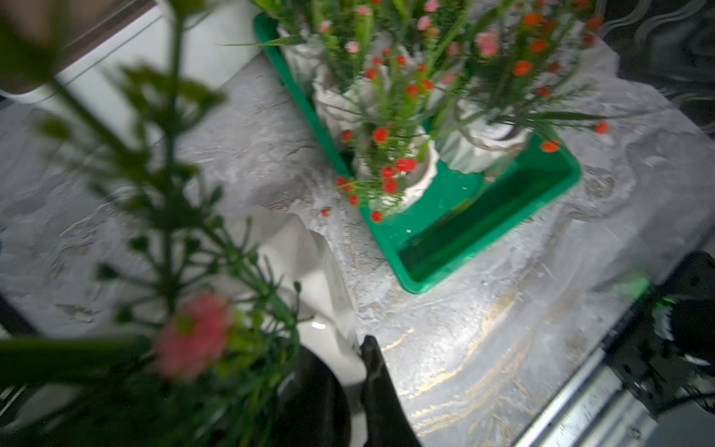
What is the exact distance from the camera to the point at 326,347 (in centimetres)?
7.2

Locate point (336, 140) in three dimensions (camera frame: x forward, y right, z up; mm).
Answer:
(297, -20, 79)

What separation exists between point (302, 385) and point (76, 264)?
393mm

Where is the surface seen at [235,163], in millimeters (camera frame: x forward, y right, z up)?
(336, -158, 61)

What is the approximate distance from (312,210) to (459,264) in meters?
0.184

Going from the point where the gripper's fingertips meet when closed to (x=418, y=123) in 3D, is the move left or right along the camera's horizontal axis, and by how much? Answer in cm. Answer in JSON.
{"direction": "right", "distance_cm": 5.1}

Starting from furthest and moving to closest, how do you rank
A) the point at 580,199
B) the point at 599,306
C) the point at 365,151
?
1. the point at 580,199
2. the point at 599,306
3. the point at 365,151

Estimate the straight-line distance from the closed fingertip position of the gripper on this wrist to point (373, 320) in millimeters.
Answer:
218

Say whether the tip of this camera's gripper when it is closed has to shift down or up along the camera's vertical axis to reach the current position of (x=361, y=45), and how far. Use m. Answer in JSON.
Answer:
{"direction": "up", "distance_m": 0.194}

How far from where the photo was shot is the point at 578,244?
0.329 m

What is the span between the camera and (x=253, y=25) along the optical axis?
0.318 meters

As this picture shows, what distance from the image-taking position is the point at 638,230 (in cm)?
33.6

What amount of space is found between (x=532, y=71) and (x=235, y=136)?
339 mm

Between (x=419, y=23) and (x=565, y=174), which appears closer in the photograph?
(x=419, y=23)

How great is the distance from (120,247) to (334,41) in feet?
1.101

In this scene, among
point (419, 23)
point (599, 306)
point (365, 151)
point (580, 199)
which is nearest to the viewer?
point (365, 151)

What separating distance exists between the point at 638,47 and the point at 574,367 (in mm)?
487

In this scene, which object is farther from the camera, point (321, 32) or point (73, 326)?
point (73, 326)

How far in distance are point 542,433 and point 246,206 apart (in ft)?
1.400

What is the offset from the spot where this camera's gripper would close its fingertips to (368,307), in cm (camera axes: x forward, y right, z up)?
(20.7, 1.8, -5.7)

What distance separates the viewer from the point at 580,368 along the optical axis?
29.6 centimetres

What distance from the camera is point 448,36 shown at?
0.728ft

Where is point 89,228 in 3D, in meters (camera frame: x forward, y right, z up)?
(0.310, -0.328, -0.020)

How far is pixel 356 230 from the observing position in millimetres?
322

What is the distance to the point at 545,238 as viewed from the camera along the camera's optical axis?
329 mm

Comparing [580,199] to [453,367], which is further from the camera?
[580,199]

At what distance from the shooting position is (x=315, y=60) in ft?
0.944
